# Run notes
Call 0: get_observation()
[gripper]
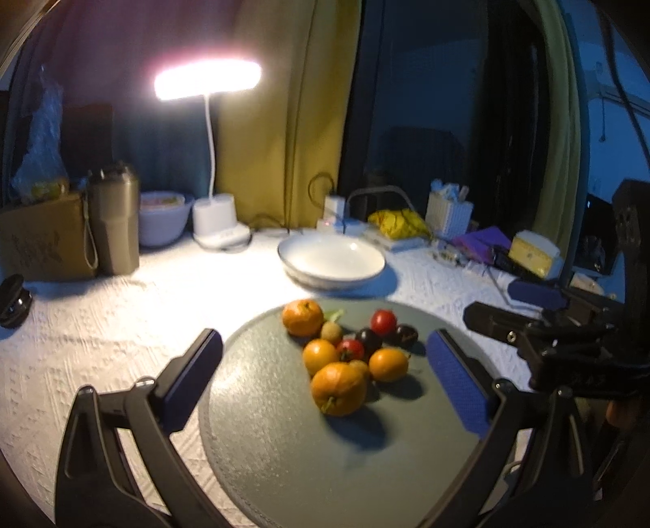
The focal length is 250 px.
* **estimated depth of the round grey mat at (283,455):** 138 millimeters.
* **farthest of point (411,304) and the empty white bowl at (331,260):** The empty white bowl at (331,260).
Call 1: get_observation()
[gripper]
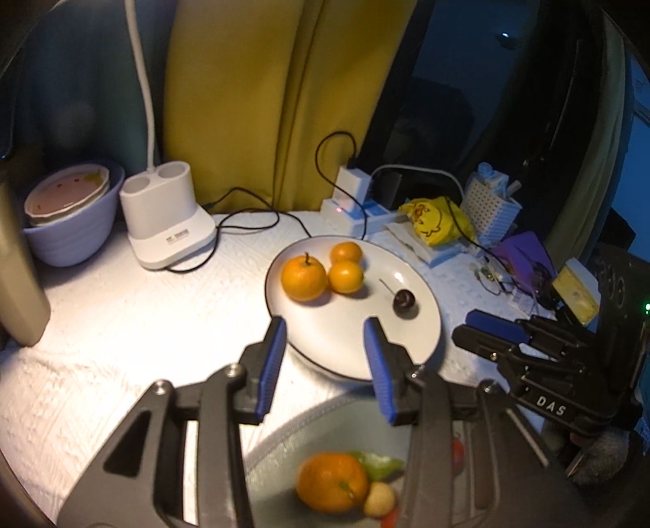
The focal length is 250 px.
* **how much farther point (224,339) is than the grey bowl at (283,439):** 51 millimeters.
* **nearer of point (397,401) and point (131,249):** Point (397,401).
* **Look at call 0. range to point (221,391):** 181 millimeters.
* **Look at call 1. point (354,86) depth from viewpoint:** 243 millimeters.
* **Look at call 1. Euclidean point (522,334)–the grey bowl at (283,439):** 198 millimeters.
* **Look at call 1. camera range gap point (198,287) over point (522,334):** 76 millimeters.
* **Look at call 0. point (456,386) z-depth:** 77 millimeters.
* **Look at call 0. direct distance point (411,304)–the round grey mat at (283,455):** 273 millimeters.
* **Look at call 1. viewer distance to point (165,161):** 247 millimeters.
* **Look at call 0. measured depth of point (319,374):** 163 millimeters.
